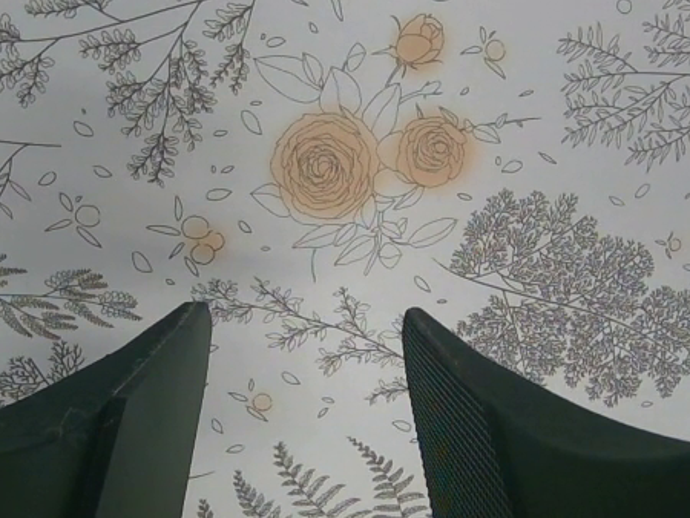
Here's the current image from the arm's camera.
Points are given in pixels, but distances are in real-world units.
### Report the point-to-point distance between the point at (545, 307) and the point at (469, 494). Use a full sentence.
Taking depth into account, the point at (545, 307) and the point at (469, 494) are 177 mm apart.

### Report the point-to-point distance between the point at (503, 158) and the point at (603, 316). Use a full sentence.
Taking depth into account, the point at (503, 158) and the point at (603, 316) are 83 mm apart.

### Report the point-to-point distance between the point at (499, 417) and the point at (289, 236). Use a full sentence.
Taking depth into account, the point at (499, 417) and the point at (289, 236) are 147 mm apart.

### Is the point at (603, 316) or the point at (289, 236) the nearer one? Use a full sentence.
For the point at (603, 316) versus the point at (289, 236), closer to the camera is the point at (289, 236).

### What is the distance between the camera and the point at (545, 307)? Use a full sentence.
From where the picture was taken, the point at (545, 307) is about 251 mm away.

